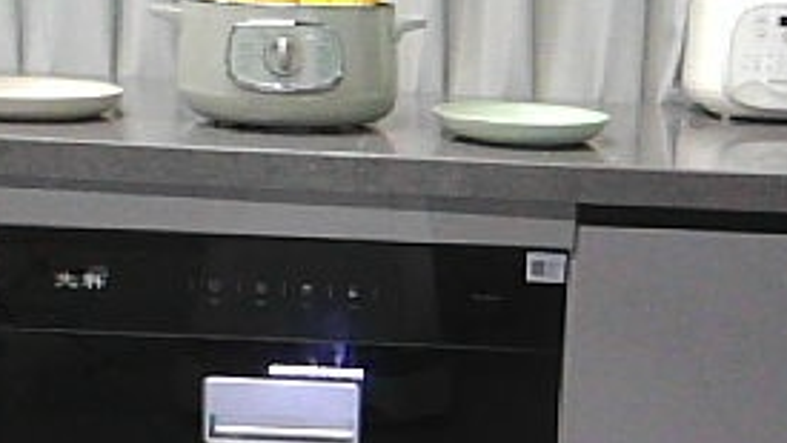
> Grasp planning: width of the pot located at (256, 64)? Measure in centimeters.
Around 12.8 centimeters, I'd say.
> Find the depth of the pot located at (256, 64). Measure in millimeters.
The pot located at (256, 64) sits about 1490 millimeters away.
